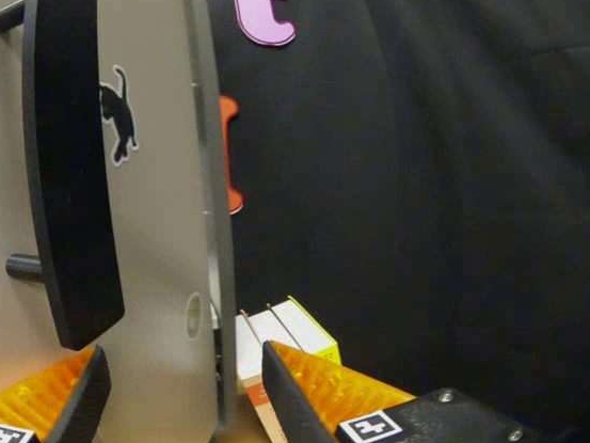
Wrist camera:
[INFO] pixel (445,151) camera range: 96.7 cm
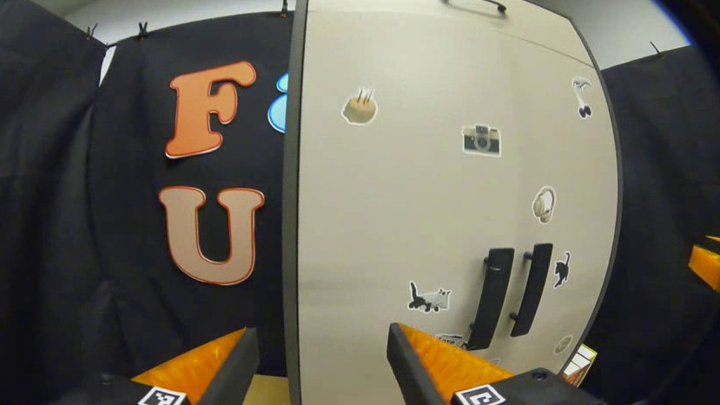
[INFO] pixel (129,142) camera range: 63.9 cm
